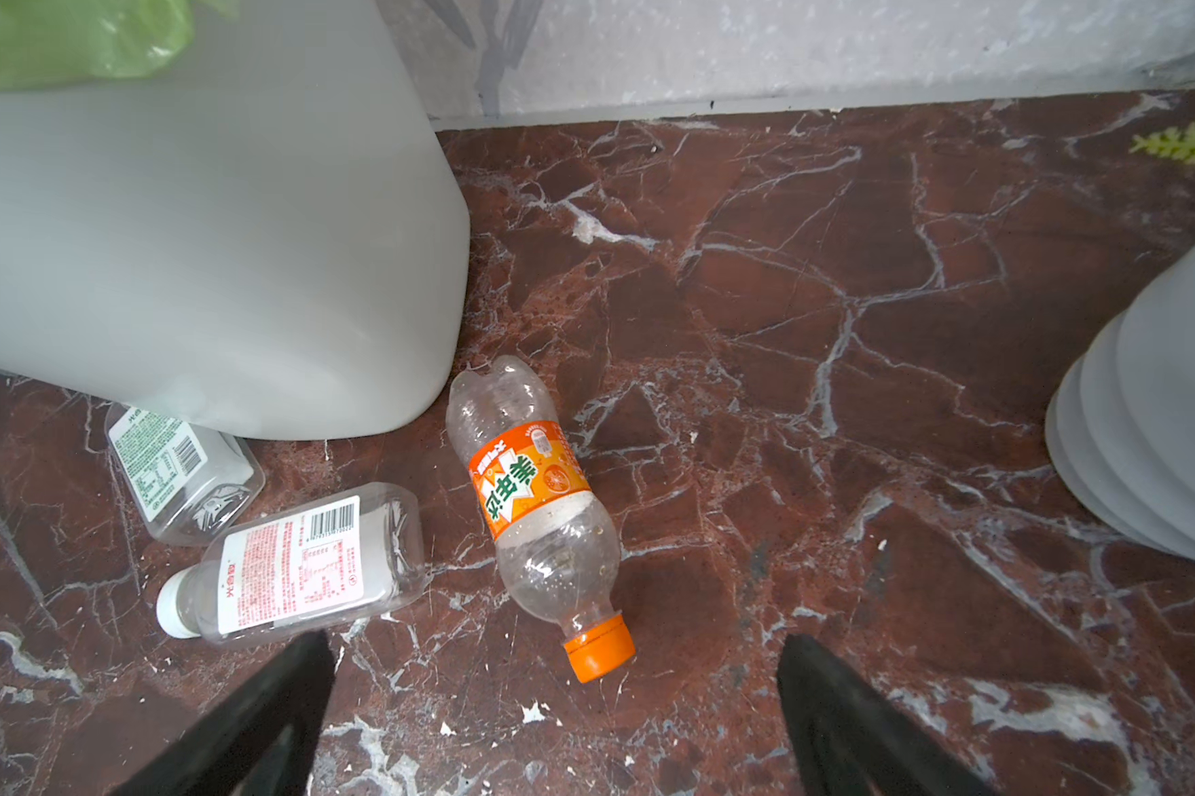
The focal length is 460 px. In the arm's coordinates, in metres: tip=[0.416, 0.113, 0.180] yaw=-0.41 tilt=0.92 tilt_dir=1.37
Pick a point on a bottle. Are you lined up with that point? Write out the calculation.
Bottle: at (549, 522)
Where the gripper would land if lowered straight down: (620, 631)
Error right in the image ~ -0.028 m
Error up in the image ~ 0.044 m
Image right, in the arm's axes = (cos(yaw), sin(yaw)) = (cos(-0.41), sin(-0.41)) = (0.917, -0.399)
Image up, in the arm's axes = (-sin(yaw), cos(yaw)) = (0.399, 0.917)
Move = error right * image right + error up * image up = -0.028 * (0.917, -0.399) + 0.044 * (0.399, 0.917) = (-0.008, 0.052) m
New position = tip + move = (0.416, 0.113) + (-0.008, 0.052) = (0.408, 0.165) m
Length of the move = sqrt((-0.008)**2 + 0.052**2) = 0.053 m
Lined up (within 0.02 m)? 0.053 >= 0.02, so no
